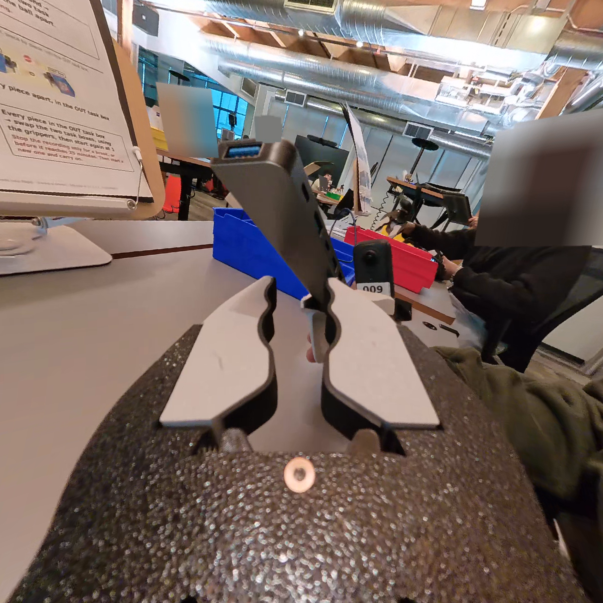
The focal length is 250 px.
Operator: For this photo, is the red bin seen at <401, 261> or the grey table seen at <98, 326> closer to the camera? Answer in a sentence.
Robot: Between the red bin seen at <401, 261> and the grey table seen at <98, 326>, the one that comes first in depth is the grey table.
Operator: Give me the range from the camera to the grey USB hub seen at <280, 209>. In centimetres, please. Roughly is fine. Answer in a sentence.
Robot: The grey USB hub seen at <280, 209> has a depth from the camera of 10 cm.
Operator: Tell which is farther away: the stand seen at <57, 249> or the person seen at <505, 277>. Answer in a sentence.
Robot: Ranking the stand seen at <57, 249> and the person seen at <505, 277> by depth, the farther comes out as the person.
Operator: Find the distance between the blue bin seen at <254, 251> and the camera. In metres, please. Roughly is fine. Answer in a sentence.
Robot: From where the picture was taken, the blue bin seen at <254, 251> is about 0.49 m away.
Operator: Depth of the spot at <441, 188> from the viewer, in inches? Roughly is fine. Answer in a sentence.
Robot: In this image, the depth of the spot at <441, 188> is roughly 98 in.
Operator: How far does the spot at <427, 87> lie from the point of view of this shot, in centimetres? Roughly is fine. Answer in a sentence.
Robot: The distance from the camera to the spot at <427, 87> is 456 cm.
